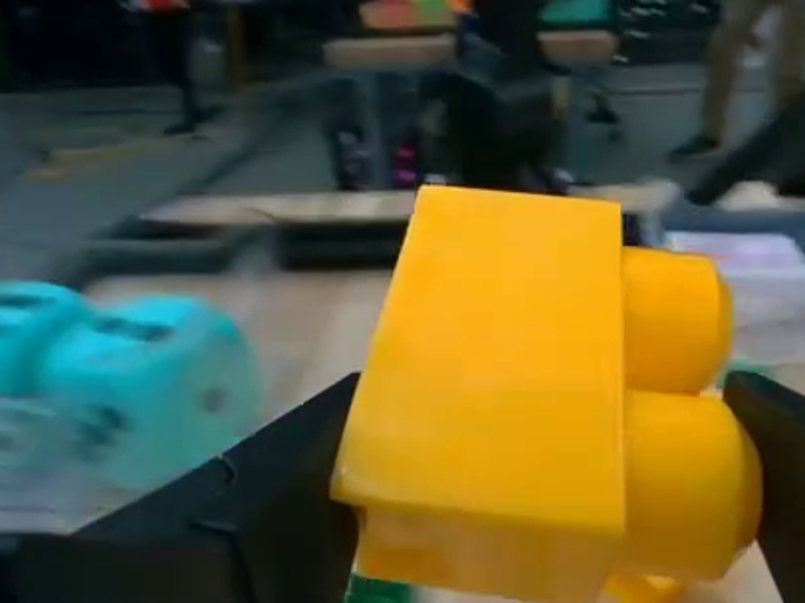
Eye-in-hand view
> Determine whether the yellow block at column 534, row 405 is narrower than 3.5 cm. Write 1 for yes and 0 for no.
0
